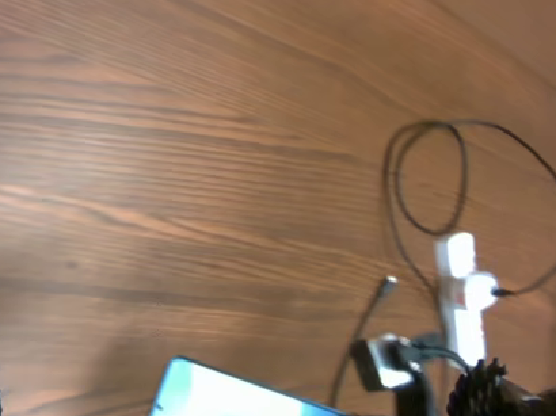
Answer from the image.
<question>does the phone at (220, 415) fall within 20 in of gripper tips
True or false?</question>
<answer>true</answer>
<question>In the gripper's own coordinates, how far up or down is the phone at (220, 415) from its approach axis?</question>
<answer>6.8 in down</answer>
